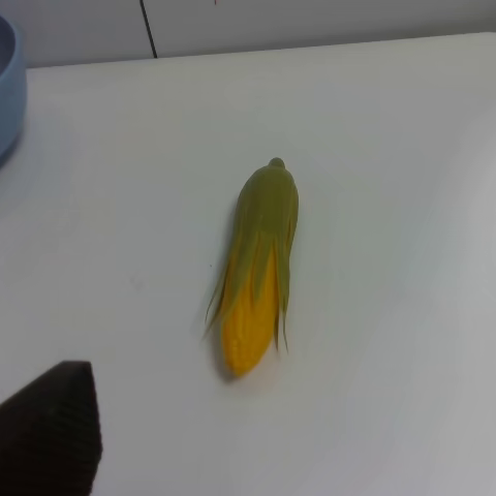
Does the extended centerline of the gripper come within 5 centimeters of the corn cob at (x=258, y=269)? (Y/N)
N

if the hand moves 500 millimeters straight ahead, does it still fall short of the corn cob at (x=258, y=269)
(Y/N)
N

